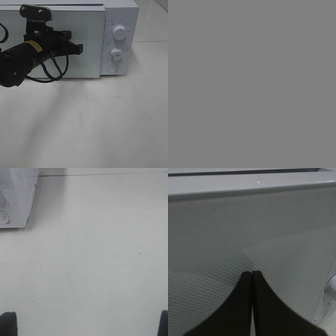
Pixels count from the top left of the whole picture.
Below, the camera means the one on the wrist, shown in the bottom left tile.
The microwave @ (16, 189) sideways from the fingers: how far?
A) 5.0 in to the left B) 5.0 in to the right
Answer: A)
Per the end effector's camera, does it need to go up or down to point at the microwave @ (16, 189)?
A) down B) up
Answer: B)
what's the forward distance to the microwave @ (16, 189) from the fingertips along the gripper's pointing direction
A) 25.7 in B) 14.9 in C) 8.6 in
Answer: B)
